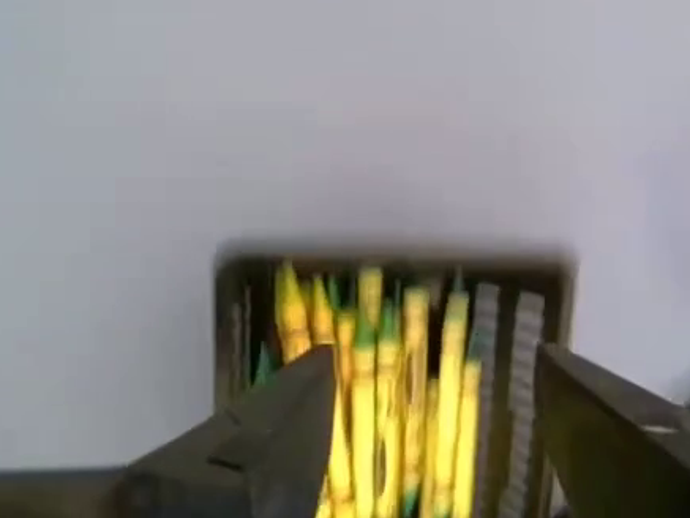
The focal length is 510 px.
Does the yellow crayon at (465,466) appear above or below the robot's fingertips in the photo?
below

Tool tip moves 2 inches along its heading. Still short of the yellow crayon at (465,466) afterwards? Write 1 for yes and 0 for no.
1

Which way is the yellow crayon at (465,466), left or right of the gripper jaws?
right

